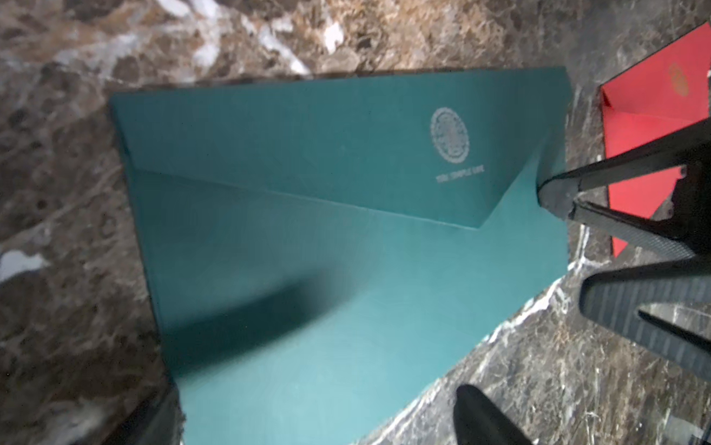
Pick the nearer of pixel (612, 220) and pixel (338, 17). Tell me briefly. Of pixel (612, 220) and pixel (338, 17), the shallower in depth is pixel (338, 17).
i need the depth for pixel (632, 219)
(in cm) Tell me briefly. Relative to the camera, pixel (632, 219) sits at a depth of 20.0 cm.
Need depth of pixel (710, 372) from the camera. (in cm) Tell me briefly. The camera sees pixel (710, 372) at a depth of 13.4 cm.
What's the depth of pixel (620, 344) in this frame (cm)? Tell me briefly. Relative to the camera, pixel (620, 344) sits at a depth of 30.5 cm.
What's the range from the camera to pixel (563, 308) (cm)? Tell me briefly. Seen from the camera, pixel (563, 308) lies at a depth of 23.9 cm.
